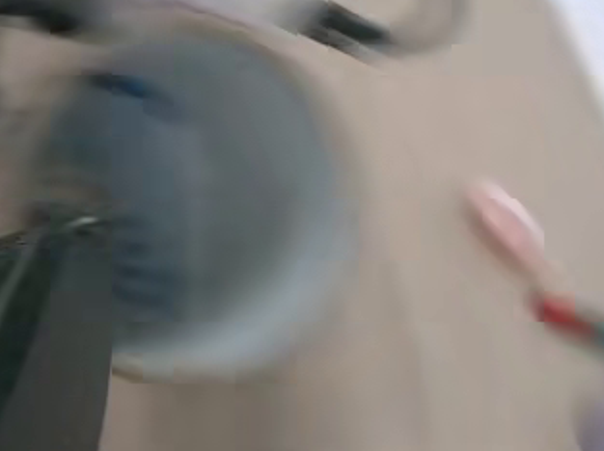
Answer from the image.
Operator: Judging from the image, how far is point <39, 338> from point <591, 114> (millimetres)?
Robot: 738 mm
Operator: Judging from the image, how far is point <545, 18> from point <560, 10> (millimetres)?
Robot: 18 mm
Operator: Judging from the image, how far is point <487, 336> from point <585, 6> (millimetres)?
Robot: 471 mm
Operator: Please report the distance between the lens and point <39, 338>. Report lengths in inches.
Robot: 2.8 in
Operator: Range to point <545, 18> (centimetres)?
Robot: 78.8 cm
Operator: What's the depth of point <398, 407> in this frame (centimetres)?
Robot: 35.0 cm
